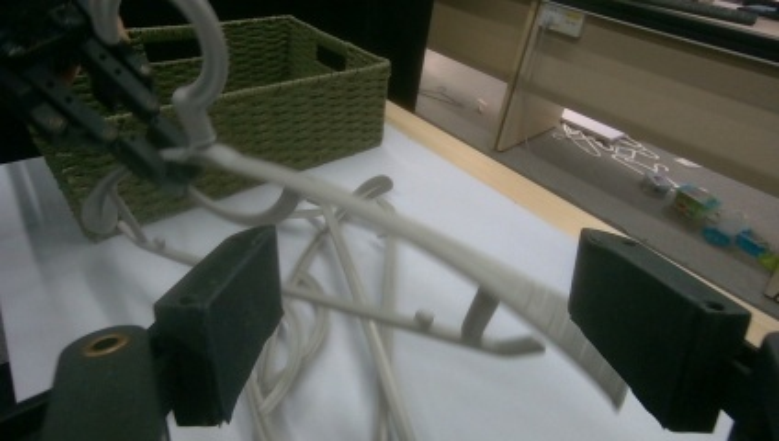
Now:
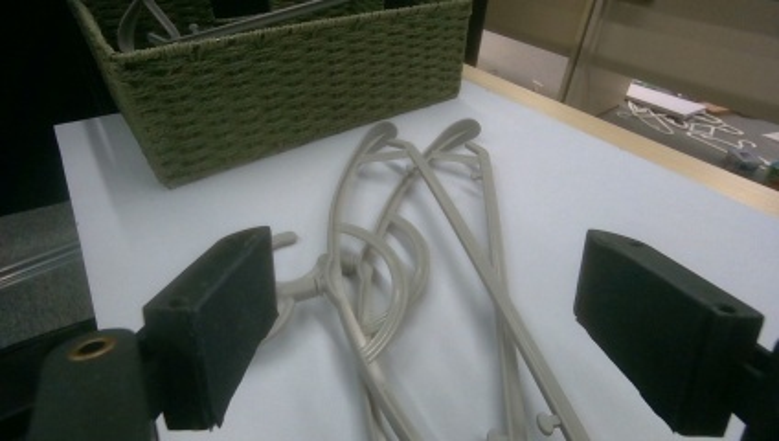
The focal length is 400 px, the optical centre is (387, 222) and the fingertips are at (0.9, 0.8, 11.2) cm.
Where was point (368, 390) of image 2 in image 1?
out of view
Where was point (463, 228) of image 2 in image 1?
[361, 287]
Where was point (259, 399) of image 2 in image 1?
out of view
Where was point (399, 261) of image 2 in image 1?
[302, 316]
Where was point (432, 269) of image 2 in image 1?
[331, 324]
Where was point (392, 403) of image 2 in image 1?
out of view
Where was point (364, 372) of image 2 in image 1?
[258, 426]
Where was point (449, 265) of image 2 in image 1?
[347, 320]
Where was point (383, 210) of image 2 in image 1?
[295, 267]
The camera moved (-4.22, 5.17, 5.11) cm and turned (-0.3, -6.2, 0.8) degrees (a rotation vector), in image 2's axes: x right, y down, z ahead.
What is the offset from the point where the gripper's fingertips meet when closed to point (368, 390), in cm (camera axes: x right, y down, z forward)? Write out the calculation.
Match in image 1: out of view, so can't triangulate
Estimated depth ≈ 21.4 cm
Right of the camera = (x − centre x) × depth / focal length = (368 − 387) × 21.4 / 400 = -1.0 cm
Down from the camera = (y − centre y) × depth / focal length = (390 − 222) × 21.4 / 400 = 9.0 cm
Offset = (right, down, depth) − fingertips = (-1.0, 9.0, 21.4) − (0.9, 0.8, 11.2) = (-1.9, 8.2, 10.2) cm
Between the fingers? no
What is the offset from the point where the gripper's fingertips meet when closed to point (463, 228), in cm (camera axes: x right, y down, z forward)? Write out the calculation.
Match in image 1: (361, 287)
Lens distortion: small
Corrected for the turn = (361, 287) rotated by (0.3, 6.2, -0.8) degrees = (405, 285)
Parallax in x = 405 − 463 = -58 px
Pixels from centre = 405 − 387 = 18 px
Depth = (focal length × move right − pixels from centre × move ahead) / parallax = (400 × (-4.22) − 18 × 5.11) / (-58) = (-1688 − 91.98) / (-58) = -1779.98 / (-58) = 30.7 cm
Right of the camera = (x − centre x) × depth / focal length = (463 − 387) × 30.7 / 400 = 5.8 cm
Down from the camera = (y − centre y) × depth / focal length = (228 − 222) × 30.7 / 400 = 0.5 cm
Offset = (right, down, depth) − fingertips = (5.8, 0.5, 30.7) − (0.9, 0.8, 11.2) = (4.9, -0.3, 19.5) cm
Between the fingers? no
